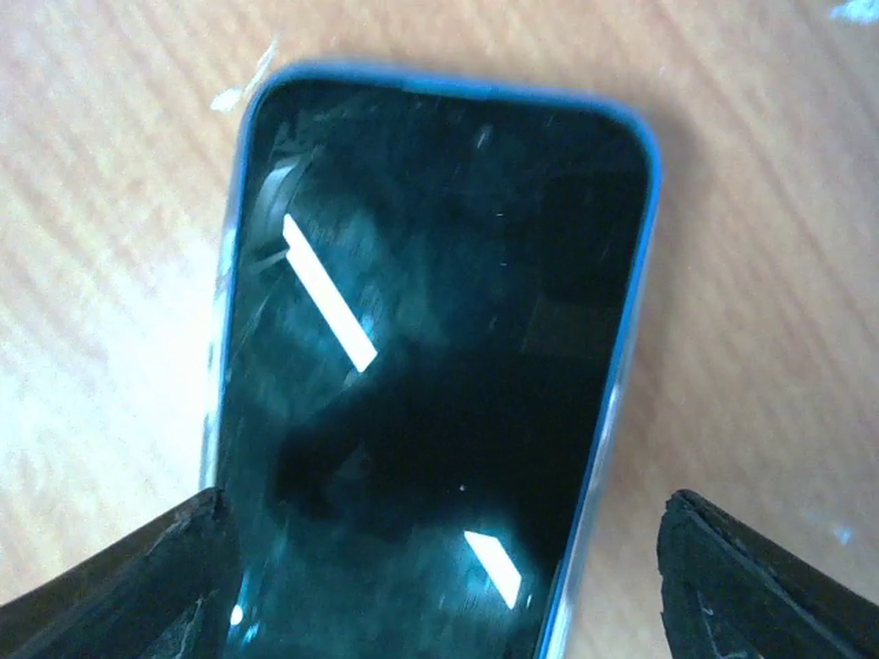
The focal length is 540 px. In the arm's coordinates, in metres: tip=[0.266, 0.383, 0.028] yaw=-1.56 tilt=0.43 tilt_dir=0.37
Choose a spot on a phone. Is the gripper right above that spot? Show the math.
Phone: at (437, 236)
Spot straight below the gripper: (453, 493)
Offset right in the image ~ -0.001 m
Offset up in the image ~ 0.048 m
Image right, in the arm's axes = (cos(yaw), sin(yaw)) = (cos(-1.56), sin(-1.56)) = (0.011, -1.000)
Image up, in the arm's axes = (-sin(yaw), cos(yaw)) = (1.000, 0.011)
Move = offset right * image right + offset up * image up = -0.001 * (0.011, -1.000) + 0.048 * (1.000, 0.011) = (0.048, 0.002) m
Target = tip + move = (0.266, 0.383) + (0.048, 0.002) = (0.314, 0.385) m
Length of the move = sqrt(0.048**2 + 0.002**2) = 0.048 m
Lined up (within 0.02 m)? 0.048 >= 0.02, so no
